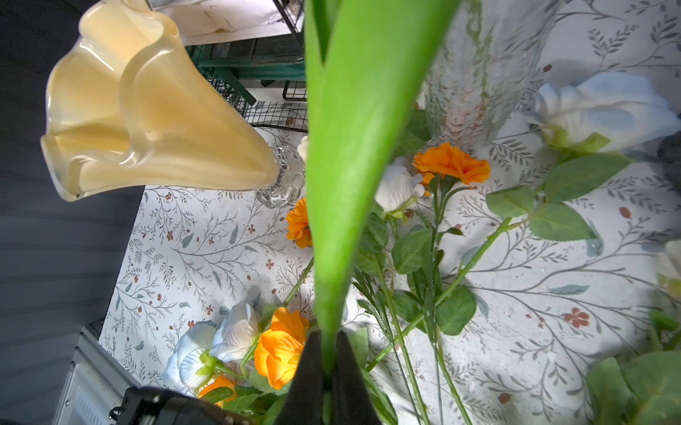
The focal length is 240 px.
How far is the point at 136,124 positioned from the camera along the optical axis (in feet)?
0.475

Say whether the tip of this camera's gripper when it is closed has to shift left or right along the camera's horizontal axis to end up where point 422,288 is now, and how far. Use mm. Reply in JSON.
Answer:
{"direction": "right", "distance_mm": 92}

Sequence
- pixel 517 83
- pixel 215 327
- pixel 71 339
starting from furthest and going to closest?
pixel 71 339 > pixel 215 327 > pixel 517 83

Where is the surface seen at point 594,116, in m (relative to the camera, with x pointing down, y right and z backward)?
(-0.069, 0.212, -0.191)

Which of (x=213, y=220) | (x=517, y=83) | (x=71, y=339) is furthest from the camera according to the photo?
(x=71, y=339)

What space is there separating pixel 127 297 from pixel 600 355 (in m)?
0.686

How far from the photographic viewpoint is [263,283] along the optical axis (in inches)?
13.90

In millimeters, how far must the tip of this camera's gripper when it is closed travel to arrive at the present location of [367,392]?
33

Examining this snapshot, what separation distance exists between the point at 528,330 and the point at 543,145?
0.564 feet

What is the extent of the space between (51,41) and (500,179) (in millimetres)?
717

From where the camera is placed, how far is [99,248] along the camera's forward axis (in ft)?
1.695

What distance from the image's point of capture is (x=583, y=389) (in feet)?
0.671

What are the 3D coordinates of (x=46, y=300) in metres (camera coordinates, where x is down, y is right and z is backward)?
(0.168, -0.549, -0.461)

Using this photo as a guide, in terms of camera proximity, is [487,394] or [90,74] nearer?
[90,74]

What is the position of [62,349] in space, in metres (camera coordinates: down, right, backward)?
(0.275, -0.558, -0.496)

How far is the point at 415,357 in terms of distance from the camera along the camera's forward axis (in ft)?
0.854

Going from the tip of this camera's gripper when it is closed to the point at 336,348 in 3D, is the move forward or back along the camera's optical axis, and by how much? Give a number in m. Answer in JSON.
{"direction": "back", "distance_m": 0.022}

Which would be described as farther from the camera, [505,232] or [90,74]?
[505,232]

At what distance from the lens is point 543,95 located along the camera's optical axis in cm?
21.4

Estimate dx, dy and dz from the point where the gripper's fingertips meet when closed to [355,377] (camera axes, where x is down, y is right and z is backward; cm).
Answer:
(-0.8, 0.2, 2.9)

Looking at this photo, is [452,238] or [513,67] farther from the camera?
[452,238]

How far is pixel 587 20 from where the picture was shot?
0.810 ft

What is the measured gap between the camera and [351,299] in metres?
0.299

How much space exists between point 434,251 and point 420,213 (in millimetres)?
51

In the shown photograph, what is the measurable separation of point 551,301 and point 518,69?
0.201m

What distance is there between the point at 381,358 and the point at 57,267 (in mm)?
623

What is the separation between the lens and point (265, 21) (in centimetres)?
19.7
